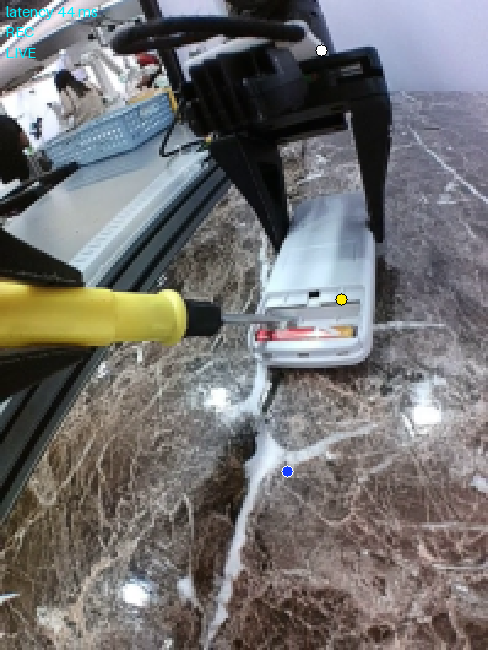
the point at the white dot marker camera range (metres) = 0.13
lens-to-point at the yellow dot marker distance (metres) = 0.15
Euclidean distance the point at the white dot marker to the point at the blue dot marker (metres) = 0.18
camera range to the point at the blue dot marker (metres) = 0.12
